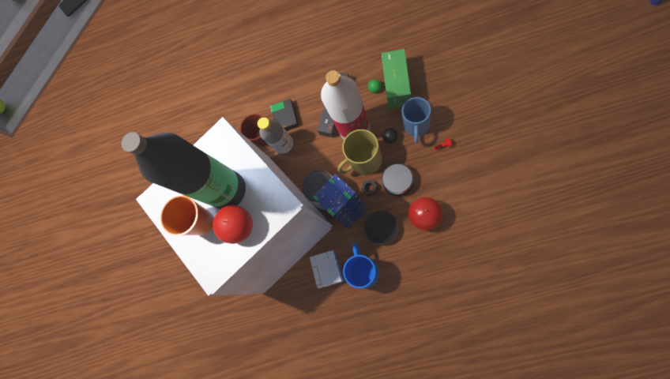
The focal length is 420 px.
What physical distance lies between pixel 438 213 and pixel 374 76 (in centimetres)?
45.6

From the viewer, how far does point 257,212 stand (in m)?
0.875

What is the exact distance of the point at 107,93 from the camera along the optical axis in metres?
1.399

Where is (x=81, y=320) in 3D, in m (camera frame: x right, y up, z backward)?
(-0.745, -0.387, -1.228)

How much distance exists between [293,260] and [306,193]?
0.189 m

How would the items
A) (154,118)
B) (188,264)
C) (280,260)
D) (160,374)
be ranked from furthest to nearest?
(154,118), (160,374), (280,260), (188,264)

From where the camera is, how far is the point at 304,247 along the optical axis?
108.7cm

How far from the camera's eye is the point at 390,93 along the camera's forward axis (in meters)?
1.112

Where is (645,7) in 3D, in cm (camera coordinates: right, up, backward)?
(82.1, 48.2, -110.5)

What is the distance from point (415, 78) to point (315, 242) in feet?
1.776

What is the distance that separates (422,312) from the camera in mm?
1045

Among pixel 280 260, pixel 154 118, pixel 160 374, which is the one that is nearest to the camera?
pixel 280 260

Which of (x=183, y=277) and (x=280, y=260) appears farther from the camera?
(x=183, y=277)

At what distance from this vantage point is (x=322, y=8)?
1.306 meters

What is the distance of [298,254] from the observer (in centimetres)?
109.5

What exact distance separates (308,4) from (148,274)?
3.141ft

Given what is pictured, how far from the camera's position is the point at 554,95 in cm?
110.1

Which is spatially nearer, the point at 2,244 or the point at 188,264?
the point at 188,264

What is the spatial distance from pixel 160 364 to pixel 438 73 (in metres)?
1.122

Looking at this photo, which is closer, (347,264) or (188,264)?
(188,264)

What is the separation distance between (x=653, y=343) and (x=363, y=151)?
812mm

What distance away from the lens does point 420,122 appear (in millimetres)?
1058

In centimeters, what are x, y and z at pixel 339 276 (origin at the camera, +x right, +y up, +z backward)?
(1.1, -22.5, -107.8)
